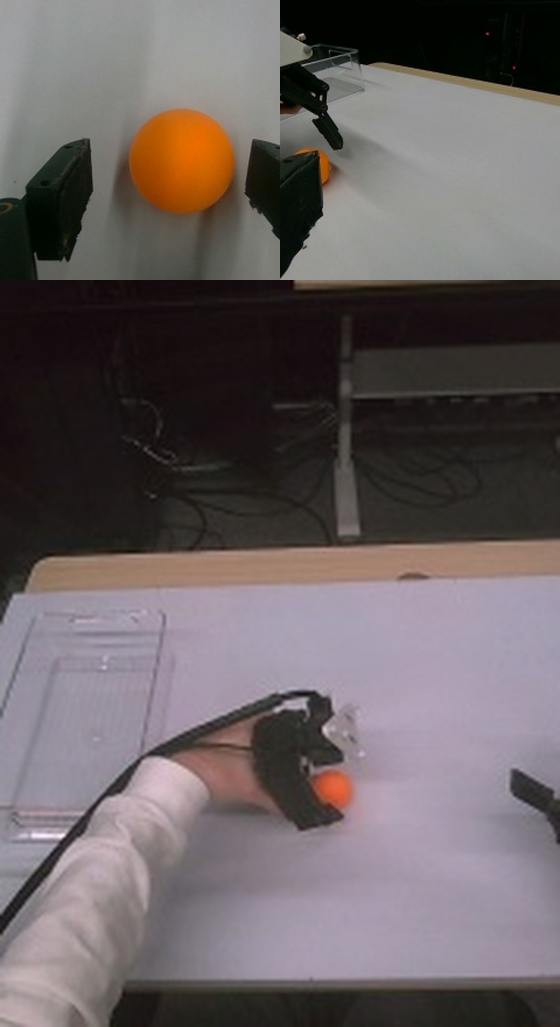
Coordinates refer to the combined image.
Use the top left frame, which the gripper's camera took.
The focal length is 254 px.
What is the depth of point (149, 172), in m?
0.089
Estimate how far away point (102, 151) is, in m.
0.126
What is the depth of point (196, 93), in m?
0.124
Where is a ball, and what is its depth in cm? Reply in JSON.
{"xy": [181, 159], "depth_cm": 8.4}
